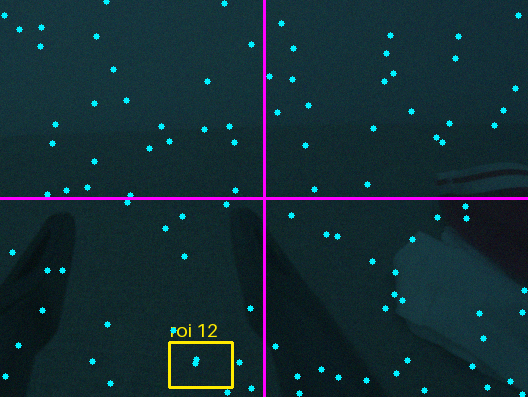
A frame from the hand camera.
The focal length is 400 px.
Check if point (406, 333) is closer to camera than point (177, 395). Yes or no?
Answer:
no
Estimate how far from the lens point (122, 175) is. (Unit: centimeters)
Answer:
roughly 33.7 cm
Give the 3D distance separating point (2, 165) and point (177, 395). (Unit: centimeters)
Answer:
roughly 30.1 cm
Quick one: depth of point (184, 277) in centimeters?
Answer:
roughly 23.9 cm
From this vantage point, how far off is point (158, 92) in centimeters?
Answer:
roughly 59.3 cm
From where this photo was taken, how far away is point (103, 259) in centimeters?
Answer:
roughly 24.4 cm
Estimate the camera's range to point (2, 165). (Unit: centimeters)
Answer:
roughly 34.5 cm
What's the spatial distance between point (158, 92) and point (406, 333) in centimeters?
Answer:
roughly 49.6 cm
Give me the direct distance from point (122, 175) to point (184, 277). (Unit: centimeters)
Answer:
roughly 14.4 cm
